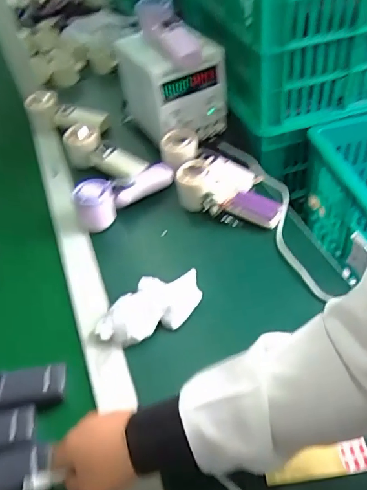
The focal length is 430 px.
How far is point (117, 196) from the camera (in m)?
0.638
